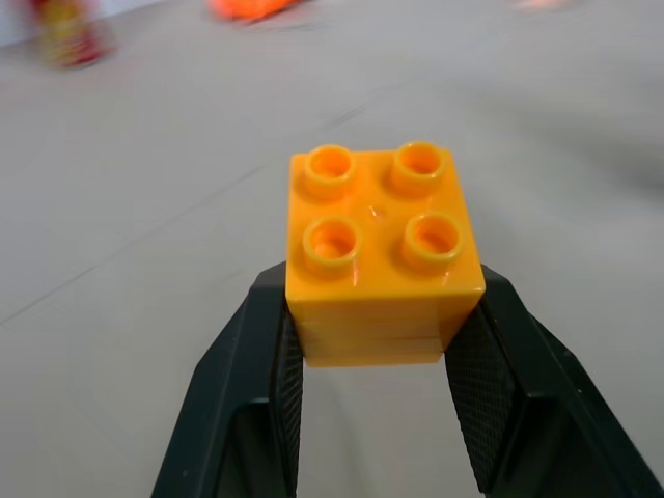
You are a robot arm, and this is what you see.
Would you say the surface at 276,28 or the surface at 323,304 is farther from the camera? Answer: The surface at 276,28
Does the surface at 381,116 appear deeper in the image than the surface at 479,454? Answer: Yes
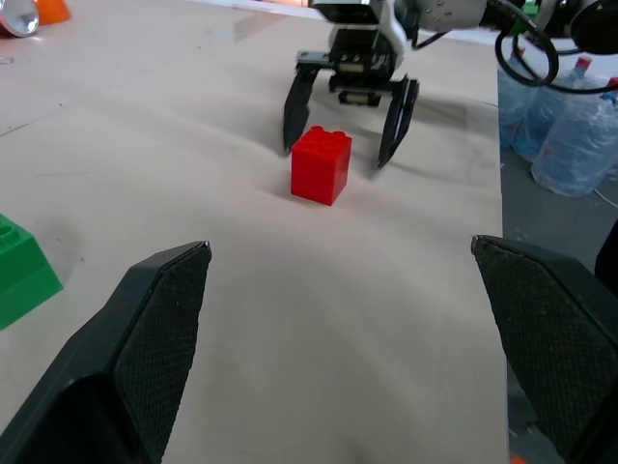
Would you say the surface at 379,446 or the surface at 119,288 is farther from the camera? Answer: The surface at 379,446
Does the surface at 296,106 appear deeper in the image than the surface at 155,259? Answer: Yes
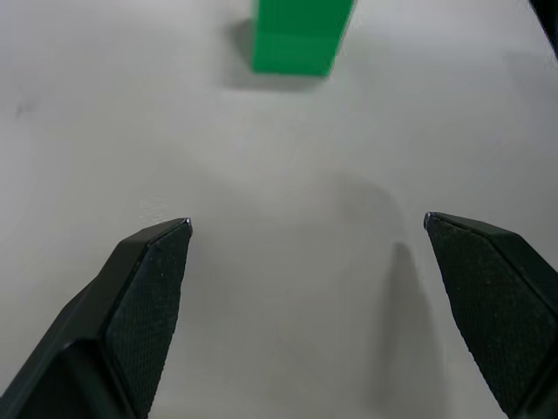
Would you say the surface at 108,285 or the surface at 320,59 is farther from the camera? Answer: The surface at 320,59
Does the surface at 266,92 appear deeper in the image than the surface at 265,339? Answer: Yes
